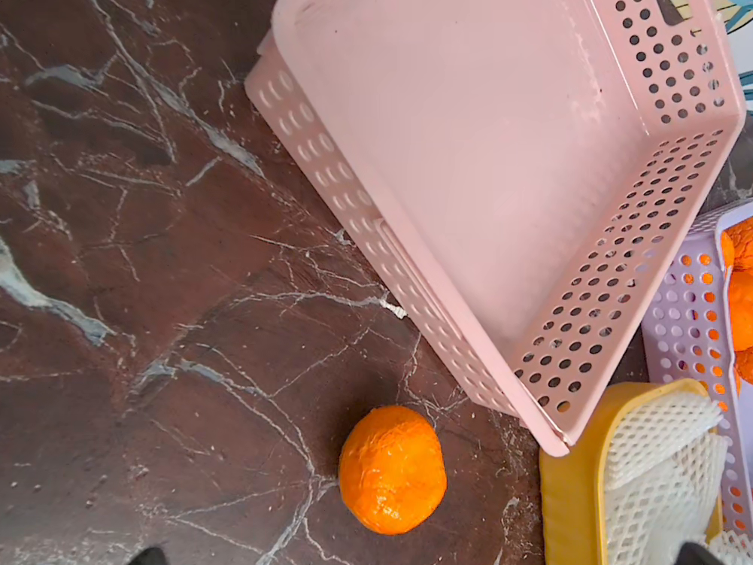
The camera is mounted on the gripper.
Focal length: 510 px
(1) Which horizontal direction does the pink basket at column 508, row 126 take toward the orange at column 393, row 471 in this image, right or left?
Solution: Left
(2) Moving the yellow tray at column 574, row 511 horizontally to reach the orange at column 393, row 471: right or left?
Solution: Left
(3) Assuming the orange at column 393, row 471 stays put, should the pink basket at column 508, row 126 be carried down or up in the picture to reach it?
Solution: Down
